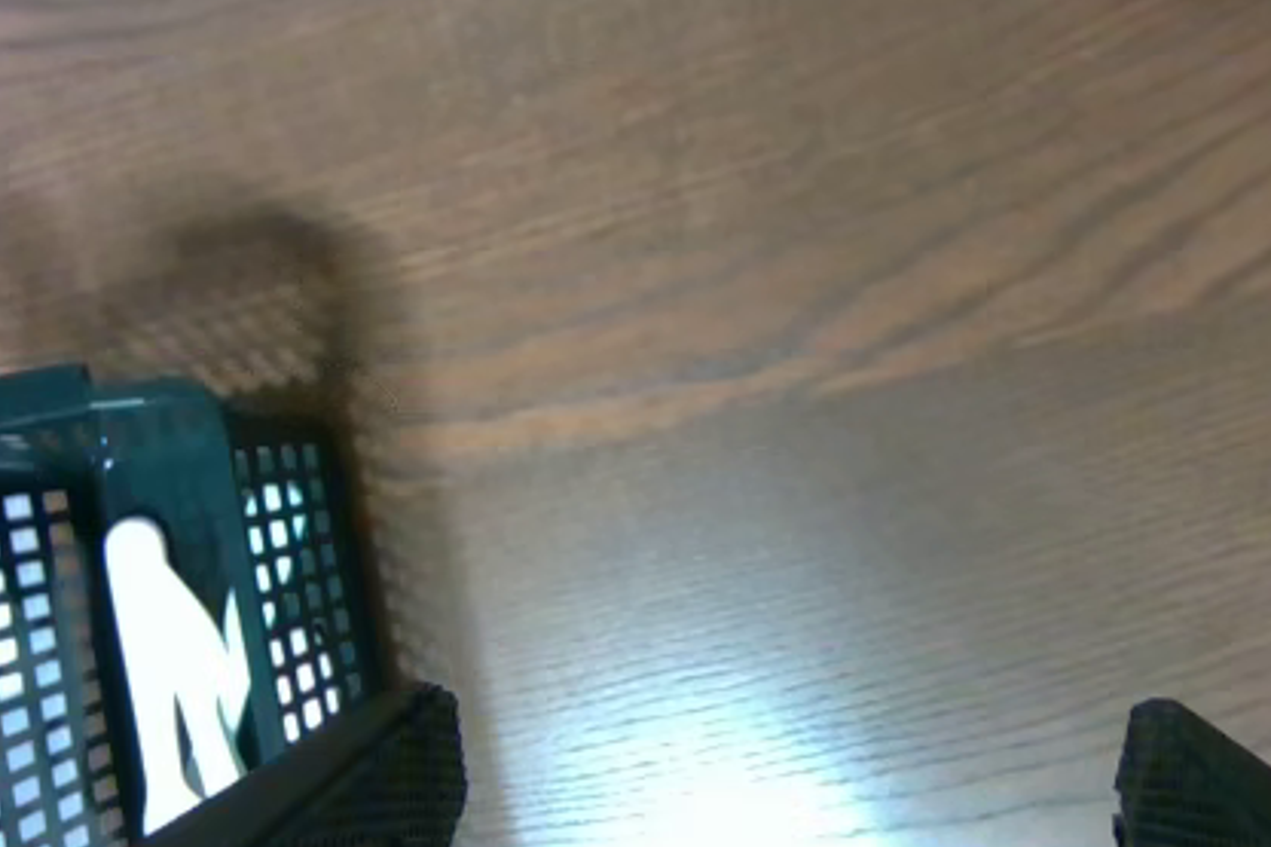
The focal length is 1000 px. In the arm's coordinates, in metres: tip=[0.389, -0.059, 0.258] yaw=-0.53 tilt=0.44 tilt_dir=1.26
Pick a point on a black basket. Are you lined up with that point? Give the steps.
Black basket: at (41, 457)
Going straight down, the gripper lands at: (861, 503)
Gap right in the picture ≈ -0.298 m
Gap up in the picture ≈ 0.016 m
Picture right, in the arm's axes = (cos(yaw), sin(yaw)) = (cos(-0.53), sin(-0.53)) = (0.863, -0.506)
Picture up, in the arm's axes = (-sin(yaw), cos(yaw)) = (0.506, 0.863)
Move = gap right × picture right + gap up × picture up = -0.298 × (0.863, -0.506) + 0.016 × (0.506, 0.863) = (-0.249, 0.165) m
New position = tip + move = (0.389, -0.059) + (-0.249, 0.165) = (0.140, 0.106) m
Length of the move = √((-0.249)² + 0.165²) = 0.299 m
Lined up (within 0.02 m)? 0.299 ≥ 0.02, so no
